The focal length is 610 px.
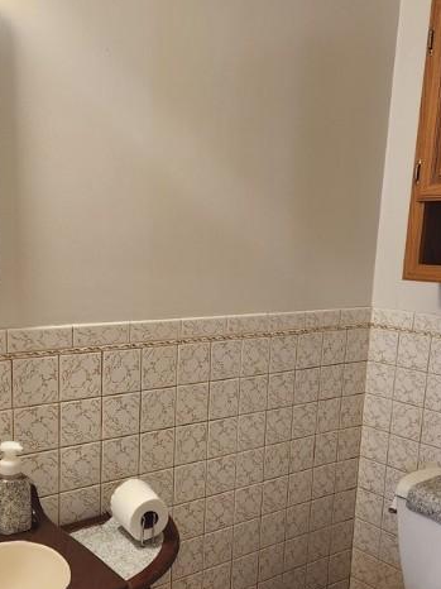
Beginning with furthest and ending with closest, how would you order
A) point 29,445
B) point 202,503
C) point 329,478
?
point 329,478 → point 202,503 → point 29,445

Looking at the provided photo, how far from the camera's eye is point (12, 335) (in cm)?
129

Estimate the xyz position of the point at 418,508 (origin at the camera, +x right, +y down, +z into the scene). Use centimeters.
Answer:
(54, 58, 162)

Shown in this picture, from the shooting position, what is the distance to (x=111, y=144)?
1432 millimetres

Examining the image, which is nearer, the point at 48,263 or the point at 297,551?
the point at 48,263

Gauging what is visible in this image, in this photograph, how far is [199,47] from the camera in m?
1.56

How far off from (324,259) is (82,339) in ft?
2.76

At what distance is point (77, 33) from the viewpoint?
136 cm

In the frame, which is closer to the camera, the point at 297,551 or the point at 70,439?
the point at 70,439

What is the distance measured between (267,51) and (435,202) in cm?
62

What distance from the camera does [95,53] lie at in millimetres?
1393

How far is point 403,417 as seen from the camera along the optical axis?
1964 mm

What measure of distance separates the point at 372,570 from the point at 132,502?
45.0 inches

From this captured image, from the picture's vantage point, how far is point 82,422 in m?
1.41

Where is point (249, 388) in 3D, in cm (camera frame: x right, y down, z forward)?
(8, 27, 173)

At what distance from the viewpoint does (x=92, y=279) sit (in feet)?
4.66

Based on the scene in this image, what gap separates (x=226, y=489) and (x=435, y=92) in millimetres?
1227

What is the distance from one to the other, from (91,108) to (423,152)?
919 mm

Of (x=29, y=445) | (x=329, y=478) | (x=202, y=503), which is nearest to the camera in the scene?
(x=29, y=445)

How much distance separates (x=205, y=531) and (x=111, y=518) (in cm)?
36

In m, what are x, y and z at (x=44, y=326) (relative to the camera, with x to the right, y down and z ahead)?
(-0.39, 0.07, 1.35)

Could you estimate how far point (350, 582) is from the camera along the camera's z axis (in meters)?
2.11

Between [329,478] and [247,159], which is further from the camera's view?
[329,478]
